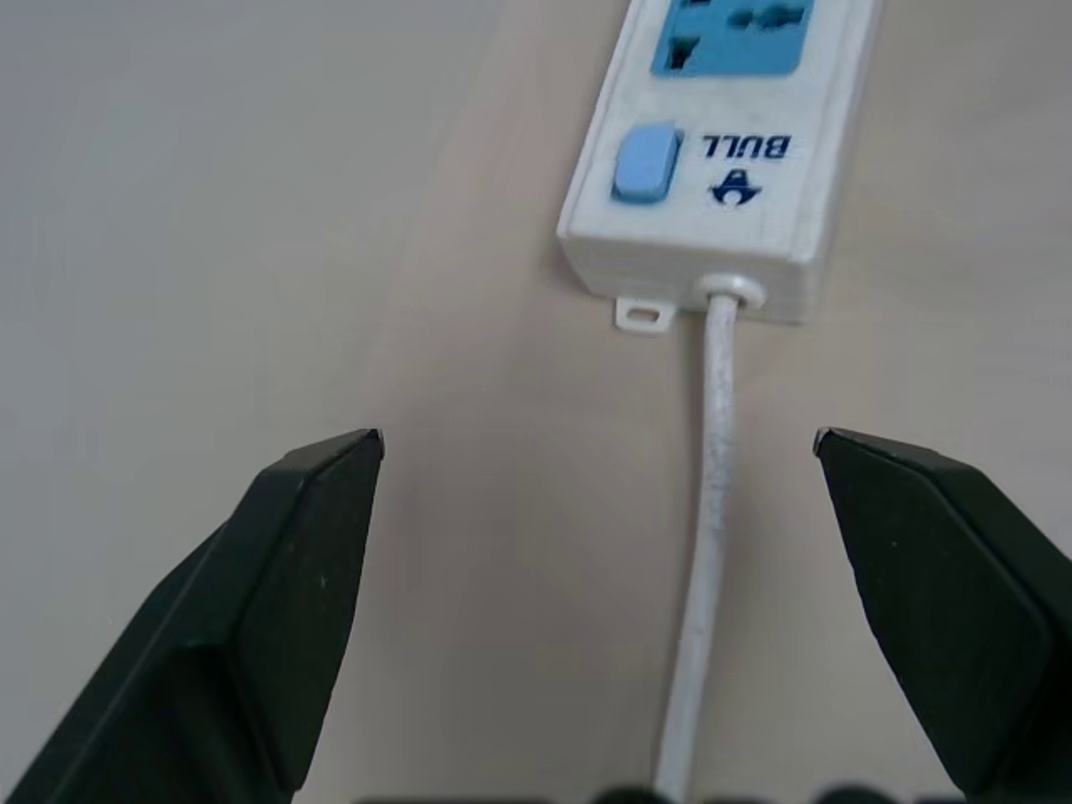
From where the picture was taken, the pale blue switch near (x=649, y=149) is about 15 cm away.
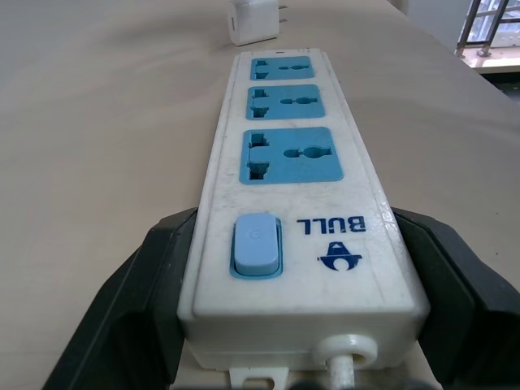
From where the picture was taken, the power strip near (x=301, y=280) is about 7 cm away.
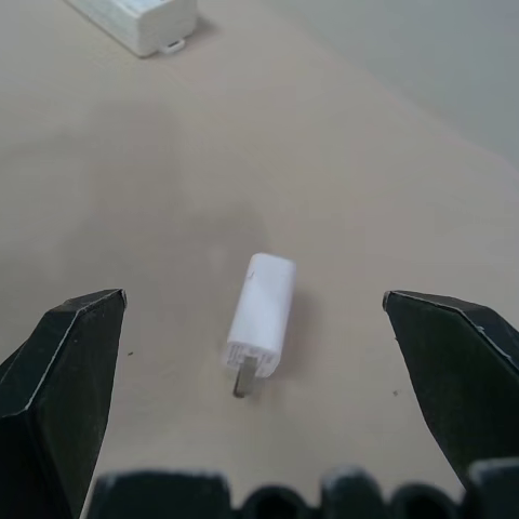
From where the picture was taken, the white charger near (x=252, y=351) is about 17 cm away.
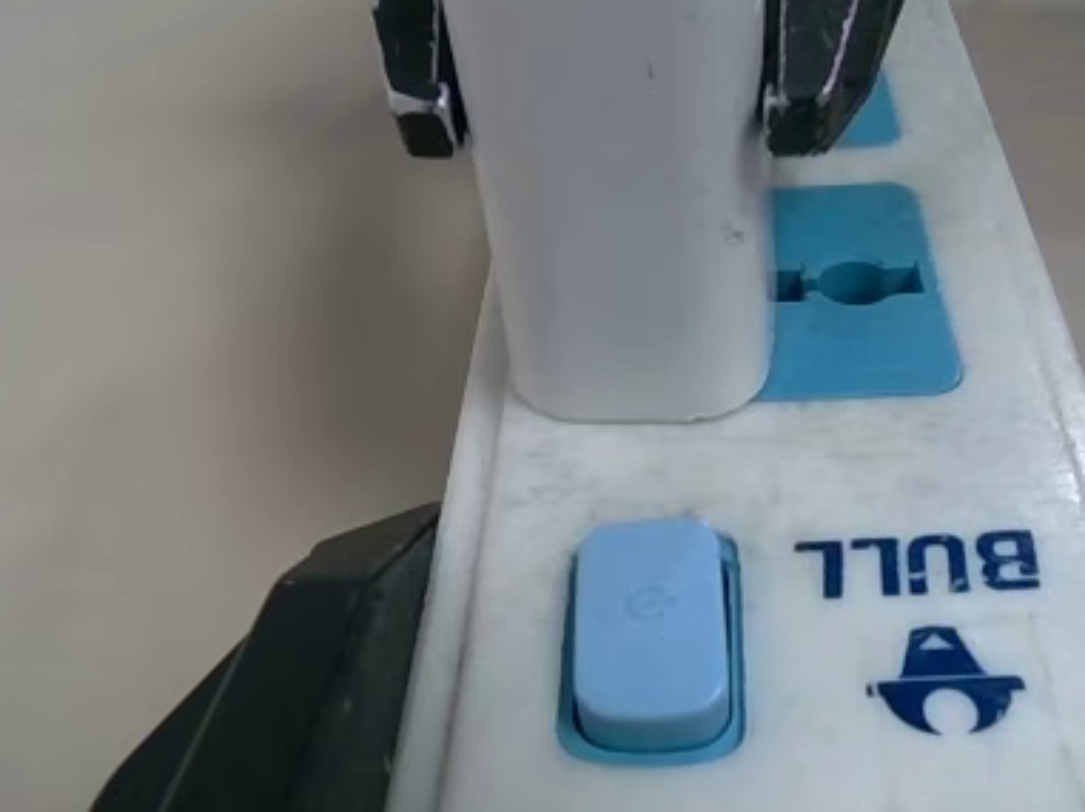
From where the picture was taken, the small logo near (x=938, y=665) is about 8 cm away.
